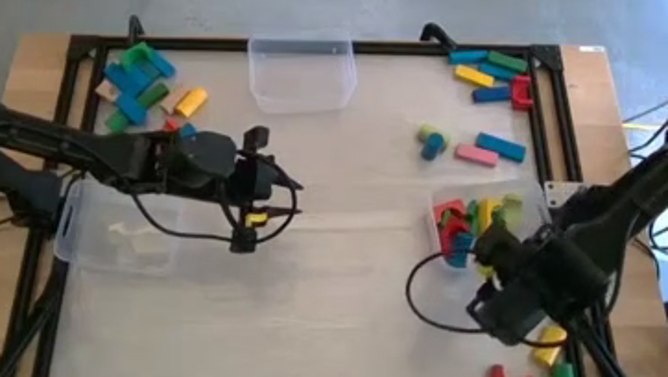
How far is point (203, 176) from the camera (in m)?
0.726
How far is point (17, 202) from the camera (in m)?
0.893
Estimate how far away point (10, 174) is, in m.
0.845
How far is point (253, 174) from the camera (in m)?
0.775
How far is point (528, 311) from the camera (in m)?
0.688
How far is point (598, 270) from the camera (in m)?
0.643
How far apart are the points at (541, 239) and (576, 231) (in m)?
0.183
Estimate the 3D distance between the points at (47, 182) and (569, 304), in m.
0.752
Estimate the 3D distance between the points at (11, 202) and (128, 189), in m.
0.255
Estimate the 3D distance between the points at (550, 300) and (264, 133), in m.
0.426
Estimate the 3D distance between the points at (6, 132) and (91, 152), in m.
0.099
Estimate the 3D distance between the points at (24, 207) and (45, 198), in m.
0.033
